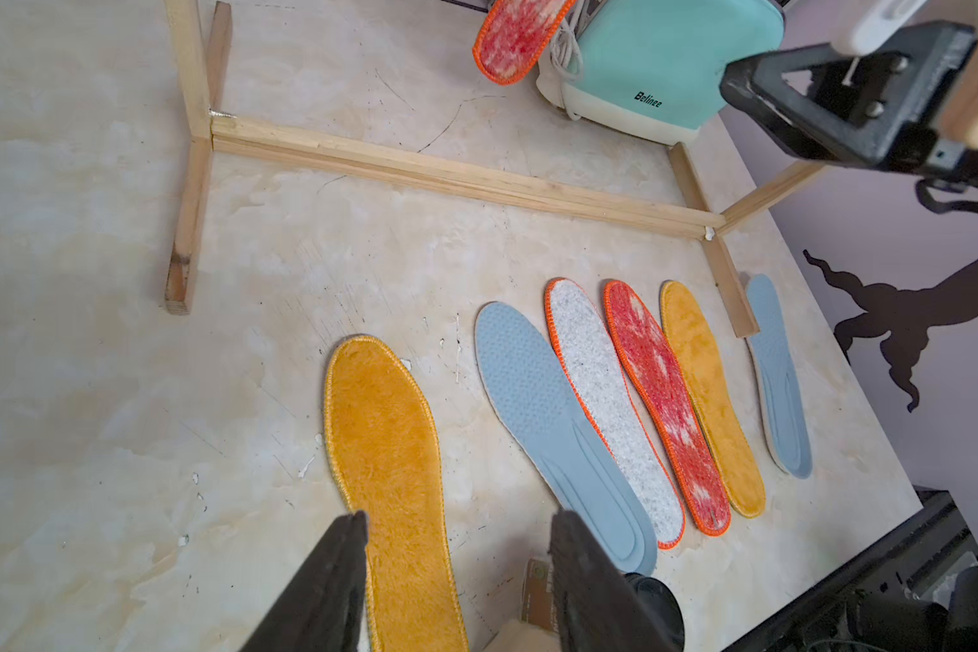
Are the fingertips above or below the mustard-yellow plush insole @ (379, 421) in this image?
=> The fingertips appear below the mustard-yellow plush insole @ (379, 421) in the image.
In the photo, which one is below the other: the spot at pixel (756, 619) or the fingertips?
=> In the photo, the spot at pixel (756, 619) is below the fingertips.
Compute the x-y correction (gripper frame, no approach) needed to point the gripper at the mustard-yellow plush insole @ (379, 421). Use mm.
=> The alignment correction needed for the mustard-yellow plush insole @ (379, 421) in the tool frame is 52 millimeters to the left and 131 millimeters down.
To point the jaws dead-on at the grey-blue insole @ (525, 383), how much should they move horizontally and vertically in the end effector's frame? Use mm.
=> In the gripper's frame, pointing the fingers straight at the grey-blue insole @ (525, 383) calls for a shift of 66 millimeters to the right and 149 millimeters down.
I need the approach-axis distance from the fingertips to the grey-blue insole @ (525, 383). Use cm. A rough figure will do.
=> Something like 24 centimeters.
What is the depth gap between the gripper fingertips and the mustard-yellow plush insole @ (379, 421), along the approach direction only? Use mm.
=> The mustard-yellow plush insole @ (379, 421) is 179 millimeters ahead.
